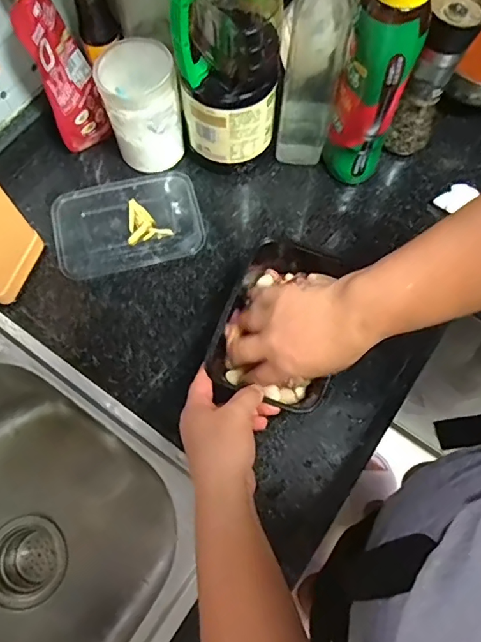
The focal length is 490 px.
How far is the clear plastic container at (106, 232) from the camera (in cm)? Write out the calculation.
Endpoints: (53, 241), (199, 208)
True size ≈ 17.7 cm
Apparent size = sqrt((199 - 53)^2 + (241 - 208)^2) = 150 px
Distance = focal length * true size / apparent size = 490 * 17.7 / 150 = 57.8 cm
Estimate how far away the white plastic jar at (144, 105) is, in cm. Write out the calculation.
Endpoints: (123, 39), (167, 170)
True size ≈ 15.9 cm
Apparent size = sqrt((167 - 123)^2 + (170 - 39)^2) = 138 px
Distance = focal length * true size / apparent size = 490 * 15.9 / 138 = 56.5 cm
